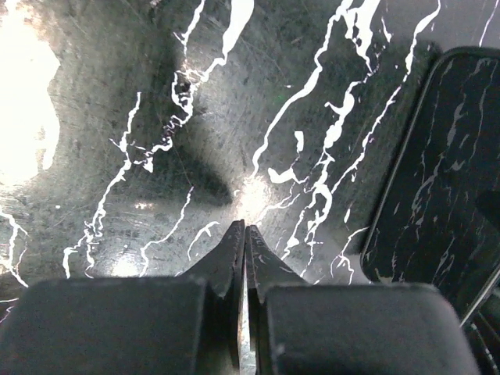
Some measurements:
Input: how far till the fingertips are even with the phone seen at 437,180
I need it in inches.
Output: 1.0 inches
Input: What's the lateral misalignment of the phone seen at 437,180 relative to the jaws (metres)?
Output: 0.100 metres to the right
